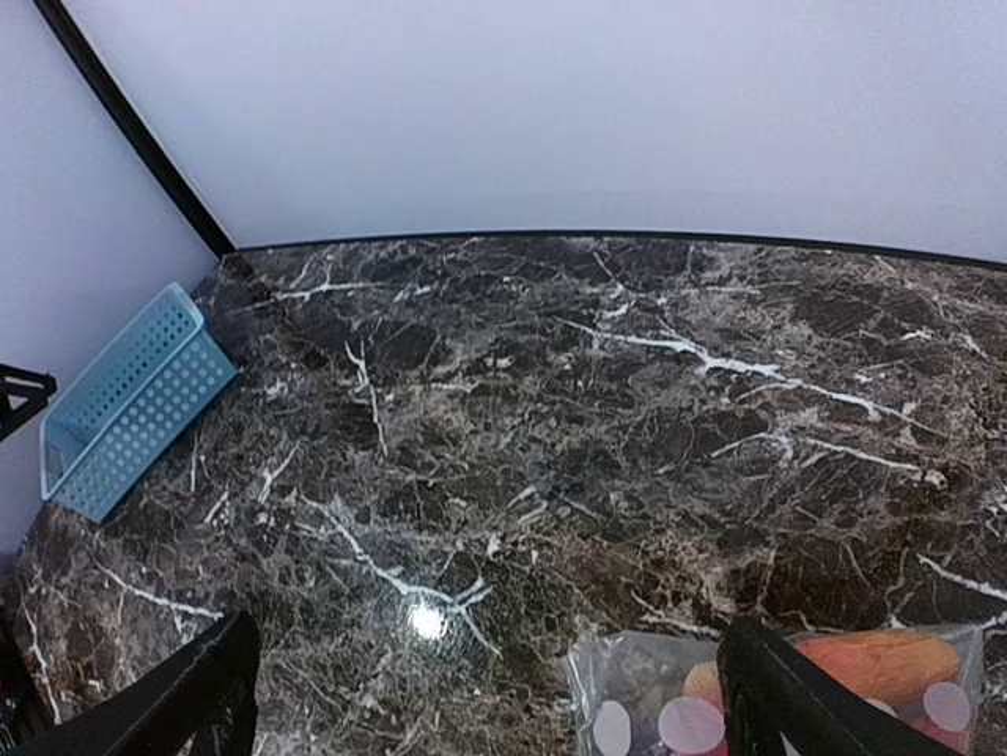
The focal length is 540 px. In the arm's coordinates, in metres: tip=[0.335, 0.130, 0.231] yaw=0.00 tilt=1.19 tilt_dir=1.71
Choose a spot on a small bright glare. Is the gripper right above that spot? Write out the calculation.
Small bright glare: at (428, 618)
Going straight down, the gripper lands at: (614, 719)
Error right in the picture ≈ -0.122 m
Error up in the picture ≈ 0.078 m
Picture right, in the arm's axes = (cos(yaw), sin(yaw)) = (cos(0.00), sin(0.00)) = (1.000, 0.000)
Picture up, in the arm's axes = (-sin(yaw), cos(yaw)) = (0.000, 1.000)
Move = error right × picture right + error up × picture up = -0.122 × (1.000, 0.000) + 0.078 × (0.000, 1.000) = (-0.122, 0.078) m
Goal = tip + move = (0.335, 0.130) + (-0.122, 0.078) = (0.213, 0.208) m
Length of the move = √((-0.122)² + 0.078²) = 0.145 m
Lined up (within 0.02 m)? 0.145 ≥ 0.02, so no
